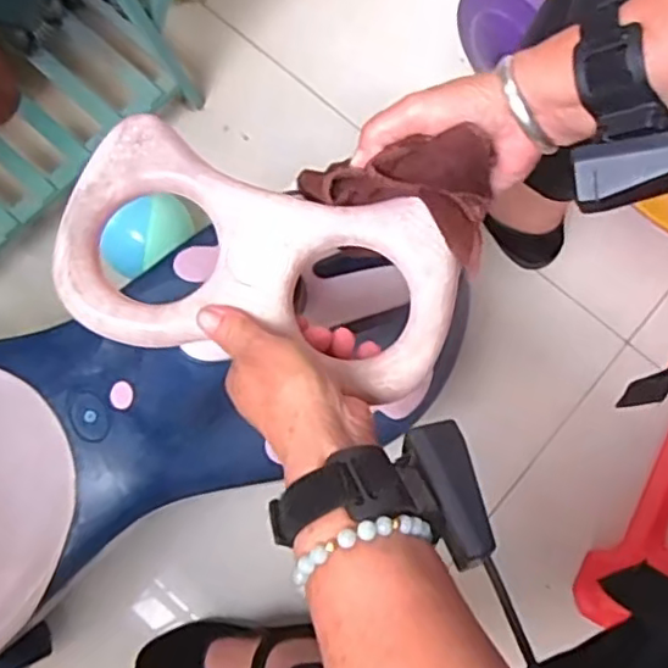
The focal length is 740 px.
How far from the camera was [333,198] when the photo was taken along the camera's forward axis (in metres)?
0.43

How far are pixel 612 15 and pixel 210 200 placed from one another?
238mm

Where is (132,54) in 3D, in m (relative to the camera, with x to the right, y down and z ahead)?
(-0.233, -0.325, 0.868)

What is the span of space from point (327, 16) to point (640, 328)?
540mm

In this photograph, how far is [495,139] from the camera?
418 millimetres

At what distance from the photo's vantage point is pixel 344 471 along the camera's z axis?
32.8 centimetres

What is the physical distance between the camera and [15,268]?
2.761 ft

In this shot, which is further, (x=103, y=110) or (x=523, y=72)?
(x=103, y=110)

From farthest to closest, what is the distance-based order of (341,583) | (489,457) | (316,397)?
(489,457) → (316,397) → (341,583)

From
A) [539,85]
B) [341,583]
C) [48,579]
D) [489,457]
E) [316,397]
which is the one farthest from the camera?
[489,457]

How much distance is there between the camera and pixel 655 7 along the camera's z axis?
35.0 centimetres

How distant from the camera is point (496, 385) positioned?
81.6 centimetres

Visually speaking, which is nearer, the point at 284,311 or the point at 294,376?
the point at 294,376

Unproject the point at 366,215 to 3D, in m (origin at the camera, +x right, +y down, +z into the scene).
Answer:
(0.020, -0.070, 0.433)

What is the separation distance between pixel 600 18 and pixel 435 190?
0.12 m

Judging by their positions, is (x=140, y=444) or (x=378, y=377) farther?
(x=140, y=444)

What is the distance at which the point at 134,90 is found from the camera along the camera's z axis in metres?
0.83

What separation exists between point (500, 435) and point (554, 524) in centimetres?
11.0

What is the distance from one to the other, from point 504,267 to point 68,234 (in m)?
0.53

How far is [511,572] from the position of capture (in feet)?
2.52

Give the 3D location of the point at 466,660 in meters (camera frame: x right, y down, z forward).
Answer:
(0.052, 0.127, 0.284)

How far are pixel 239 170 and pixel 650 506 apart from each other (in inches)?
22.48

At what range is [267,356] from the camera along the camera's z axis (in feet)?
1.21
